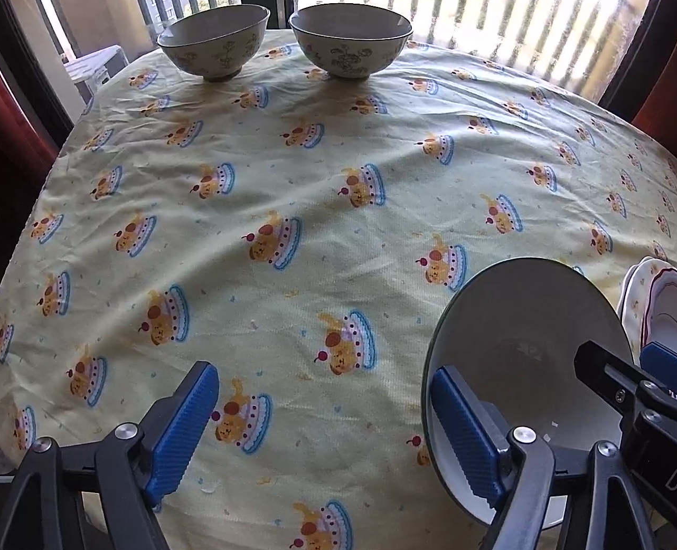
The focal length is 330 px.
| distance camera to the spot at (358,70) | 271mm. |
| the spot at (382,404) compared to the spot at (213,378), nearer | The spot at (213,378). |
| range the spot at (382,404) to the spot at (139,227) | 216mm. |
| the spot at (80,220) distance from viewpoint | 219mm. |
